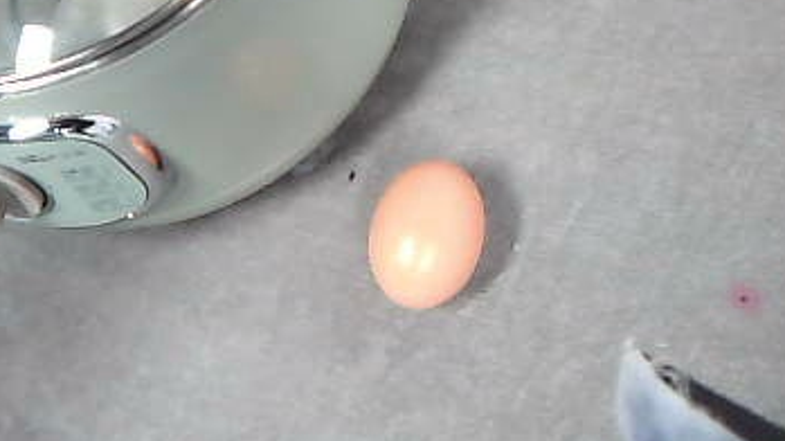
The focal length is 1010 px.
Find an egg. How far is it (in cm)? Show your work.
Location: (428, 221)
Endpoints: (427, 163), (427, 307)
Size in the image = 307 − 163 = 144 px
Physical size ≈ 5.4 cm
Depth = focal length × physical size / size in the image = 1010 × 5.4 / 144 = 37.9 cm
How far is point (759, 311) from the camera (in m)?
0.357
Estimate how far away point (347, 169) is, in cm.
43.0
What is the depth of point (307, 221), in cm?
42.6
